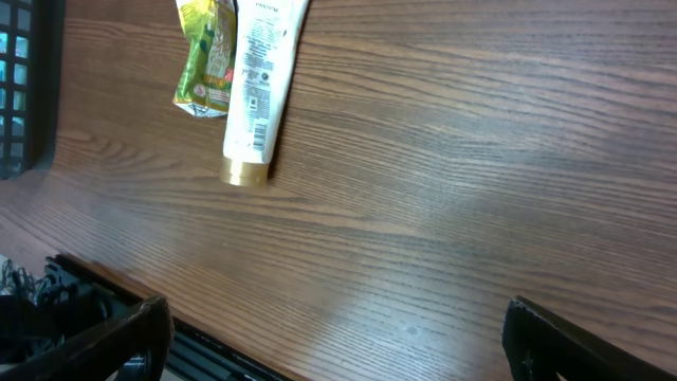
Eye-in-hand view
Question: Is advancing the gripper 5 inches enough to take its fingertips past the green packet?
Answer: Nope

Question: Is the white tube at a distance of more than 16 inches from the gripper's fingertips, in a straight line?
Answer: Nope

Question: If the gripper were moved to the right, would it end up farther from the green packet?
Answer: Yep

